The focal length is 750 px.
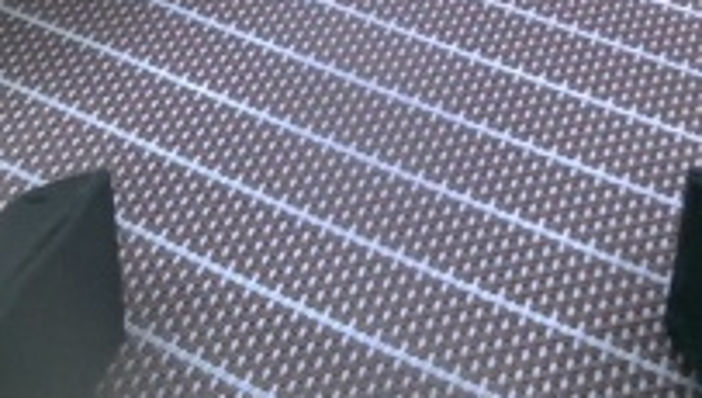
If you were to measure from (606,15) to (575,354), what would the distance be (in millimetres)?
61

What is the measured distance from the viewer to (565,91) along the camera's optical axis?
0.123m

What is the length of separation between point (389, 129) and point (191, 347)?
45 mm

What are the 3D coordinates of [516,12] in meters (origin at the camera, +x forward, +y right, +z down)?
(0.130, 0.029, -0.033)

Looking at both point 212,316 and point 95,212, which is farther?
point 212,316

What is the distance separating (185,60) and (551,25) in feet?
0.206

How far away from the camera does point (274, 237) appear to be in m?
0.110

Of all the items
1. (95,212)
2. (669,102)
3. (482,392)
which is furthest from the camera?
(669,102)

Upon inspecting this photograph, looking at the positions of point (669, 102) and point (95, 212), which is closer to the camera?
point (95, 212)

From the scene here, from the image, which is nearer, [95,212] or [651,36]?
[95,212]

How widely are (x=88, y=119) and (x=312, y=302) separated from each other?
4.8 cm

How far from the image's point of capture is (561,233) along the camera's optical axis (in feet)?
0.365

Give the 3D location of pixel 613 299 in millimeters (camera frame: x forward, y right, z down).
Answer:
(107, 37, 14)

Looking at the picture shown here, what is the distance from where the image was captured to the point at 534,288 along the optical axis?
0.107 meters

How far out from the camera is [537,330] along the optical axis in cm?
10.4

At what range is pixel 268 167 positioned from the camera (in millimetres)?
115

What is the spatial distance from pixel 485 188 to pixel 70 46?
73 millimetres

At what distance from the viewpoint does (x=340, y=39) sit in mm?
127

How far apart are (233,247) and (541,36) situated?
6.3 cm

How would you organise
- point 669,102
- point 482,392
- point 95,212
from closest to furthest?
point 95,212
point 482,392
point 669,102

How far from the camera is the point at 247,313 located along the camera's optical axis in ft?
0.344

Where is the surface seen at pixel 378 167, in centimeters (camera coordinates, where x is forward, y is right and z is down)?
(11.6, 0.4, -0.5)

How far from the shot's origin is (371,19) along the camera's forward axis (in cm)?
12.9
